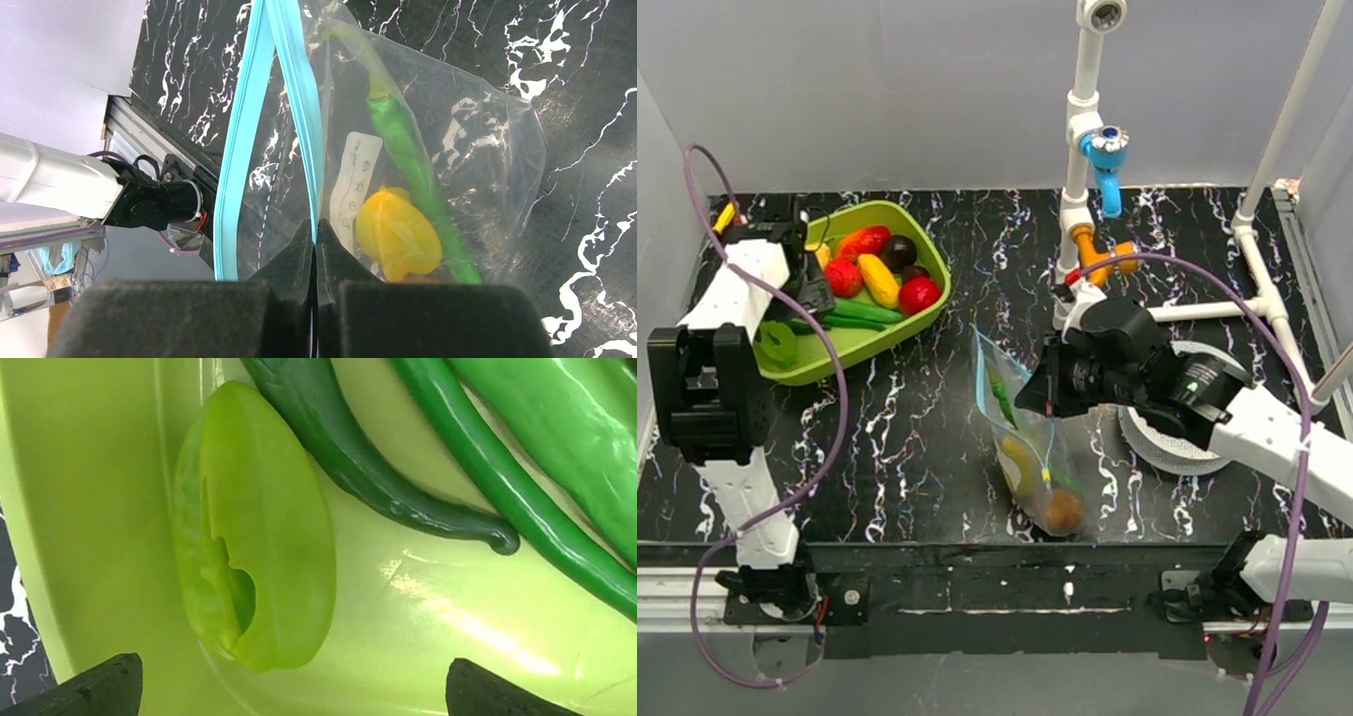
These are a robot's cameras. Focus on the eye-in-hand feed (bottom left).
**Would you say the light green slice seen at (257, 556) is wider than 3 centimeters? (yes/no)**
Yes.

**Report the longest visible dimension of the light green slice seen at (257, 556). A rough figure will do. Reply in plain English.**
About 10 centimeters, I think.

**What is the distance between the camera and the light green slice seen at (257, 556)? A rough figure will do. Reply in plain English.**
It's roughly 17 centimeters from the lens.

